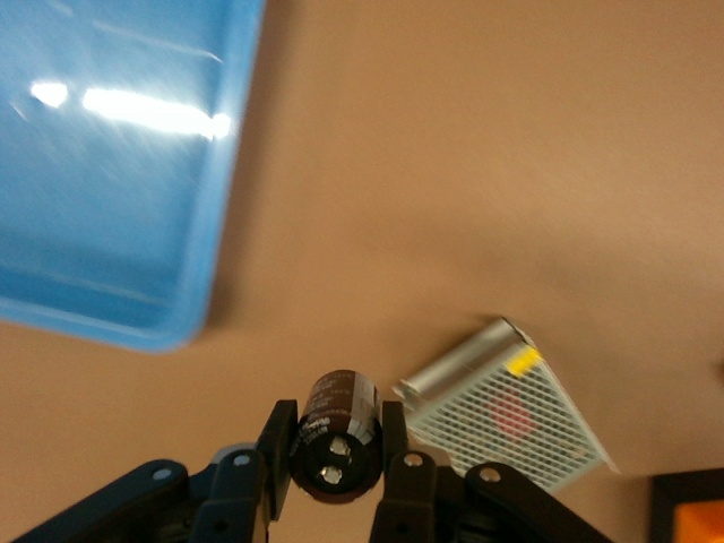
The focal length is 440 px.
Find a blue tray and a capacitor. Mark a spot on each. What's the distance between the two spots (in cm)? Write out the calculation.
Blue tray: at (125, 93), depth ≈ 27.4 cm
Capacitor: at (337, 441), depth ≈ 13.4 cm
Difference across the image ≈ 21.9 cm
Depth difference = 27.4 - 13.4 = 14.0 cm
Straight-line distance = √(difference across the image² + depth difference²) = √(21.9² + 14.0²) = 26.0 cm
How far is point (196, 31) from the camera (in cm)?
26.7
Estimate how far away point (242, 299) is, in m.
0.306
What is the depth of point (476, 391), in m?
0.285
